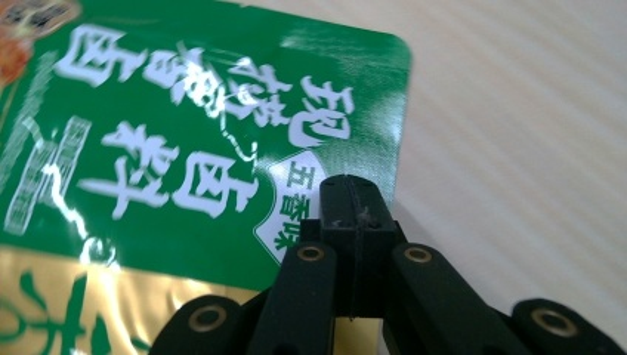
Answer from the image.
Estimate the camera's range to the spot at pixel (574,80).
around 14 centimeters
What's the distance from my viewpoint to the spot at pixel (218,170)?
around 12 centimeters
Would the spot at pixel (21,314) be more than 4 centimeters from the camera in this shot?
yes
